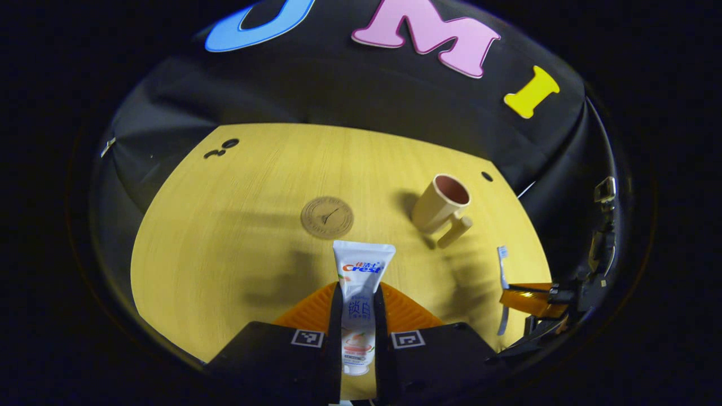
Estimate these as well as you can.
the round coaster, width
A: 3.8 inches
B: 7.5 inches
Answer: A: 3.8 inches
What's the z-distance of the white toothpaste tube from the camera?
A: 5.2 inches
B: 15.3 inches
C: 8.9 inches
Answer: A: 5.2 inches
